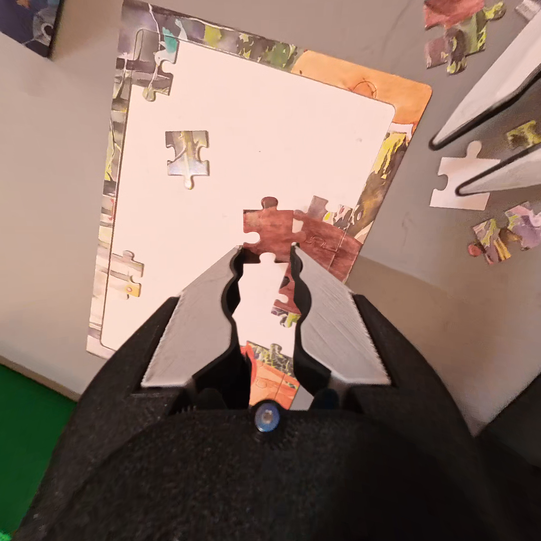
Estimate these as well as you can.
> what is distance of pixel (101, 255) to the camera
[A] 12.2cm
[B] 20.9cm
B
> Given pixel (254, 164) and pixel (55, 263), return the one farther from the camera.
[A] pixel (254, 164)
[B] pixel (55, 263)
B
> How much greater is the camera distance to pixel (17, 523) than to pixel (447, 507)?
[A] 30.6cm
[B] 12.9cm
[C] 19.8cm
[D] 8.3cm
B
